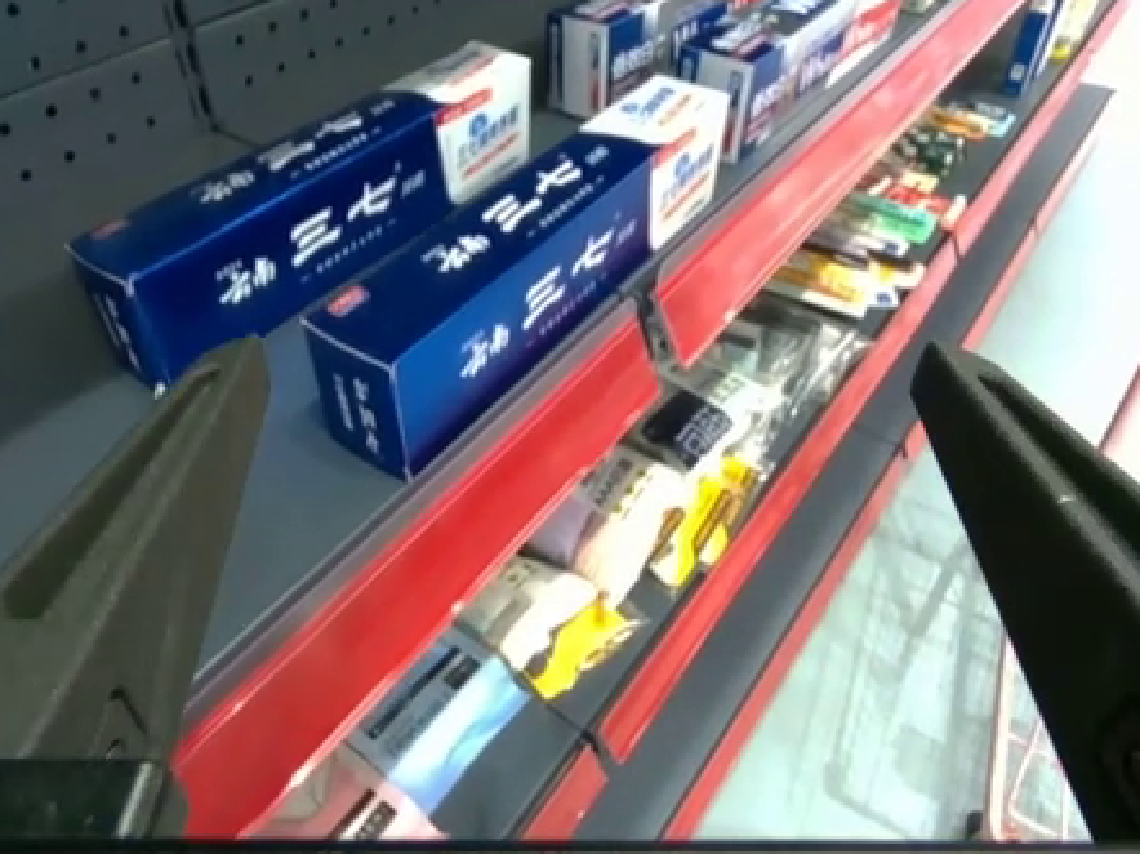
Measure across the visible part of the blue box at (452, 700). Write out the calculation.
Actual span ≈ 11.7 cm
Edges: (388, 777), (493, 653)
Apparent span = √((493 - 388)² + (777 - 653)²) = 162 px
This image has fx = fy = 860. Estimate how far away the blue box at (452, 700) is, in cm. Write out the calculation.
Distance from the camera = focal length · actual span / apparent span = 860 · 11.7 / 162 = 62.1 cm
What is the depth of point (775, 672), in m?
1.122
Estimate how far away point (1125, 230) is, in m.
1.999
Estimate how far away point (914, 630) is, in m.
1.283
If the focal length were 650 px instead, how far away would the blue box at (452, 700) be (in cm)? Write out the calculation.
Distance from the camera = focal length · actual span / apparent span = 650 · 11.7 / 162 = 46.9 cm
